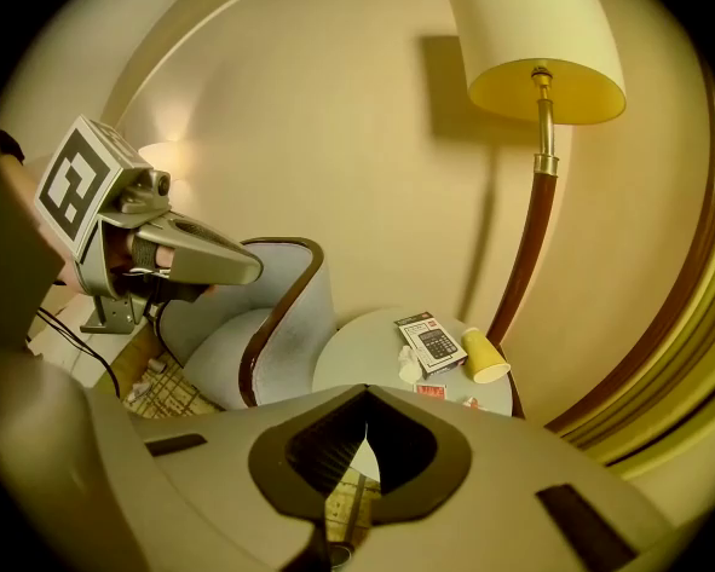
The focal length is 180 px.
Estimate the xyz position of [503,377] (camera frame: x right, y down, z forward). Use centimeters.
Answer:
(36.6, 23.0, 34.8)

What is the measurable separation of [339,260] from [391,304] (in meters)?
0.358

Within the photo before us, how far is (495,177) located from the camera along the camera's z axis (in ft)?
1.724

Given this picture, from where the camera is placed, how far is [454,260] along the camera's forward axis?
0.747 meters

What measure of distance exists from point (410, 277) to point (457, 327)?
38.9cm

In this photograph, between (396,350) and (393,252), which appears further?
(393,252)

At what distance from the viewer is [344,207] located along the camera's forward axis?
0.744m

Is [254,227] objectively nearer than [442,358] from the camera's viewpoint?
No

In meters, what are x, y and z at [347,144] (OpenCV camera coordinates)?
(-0.042, -0.545, 0.603)

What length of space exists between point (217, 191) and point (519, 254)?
1.400m

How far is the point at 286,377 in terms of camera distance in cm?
46.4

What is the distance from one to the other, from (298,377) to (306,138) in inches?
35.16

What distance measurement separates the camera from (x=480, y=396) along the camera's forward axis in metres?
0.326

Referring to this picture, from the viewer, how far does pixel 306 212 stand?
796 millimetres

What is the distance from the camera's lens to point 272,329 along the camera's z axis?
427mm

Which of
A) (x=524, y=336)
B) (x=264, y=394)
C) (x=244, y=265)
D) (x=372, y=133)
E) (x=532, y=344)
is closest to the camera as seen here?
(x=244, y=265)

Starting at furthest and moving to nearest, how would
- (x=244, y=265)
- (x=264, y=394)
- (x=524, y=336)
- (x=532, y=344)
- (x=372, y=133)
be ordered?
(x=524, y=336), (x=532, y=344), (x=372, y=133), (x=264, y=394), (x=244, y=265)

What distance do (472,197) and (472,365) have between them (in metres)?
0.608

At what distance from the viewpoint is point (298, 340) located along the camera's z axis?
517mm

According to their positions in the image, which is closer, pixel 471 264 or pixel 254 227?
pixel 471 264

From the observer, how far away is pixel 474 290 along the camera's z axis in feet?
2.608

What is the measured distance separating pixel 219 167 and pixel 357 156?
0.755 meters

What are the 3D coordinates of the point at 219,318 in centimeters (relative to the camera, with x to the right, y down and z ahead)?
(-75.4, 17.3, 85.7)
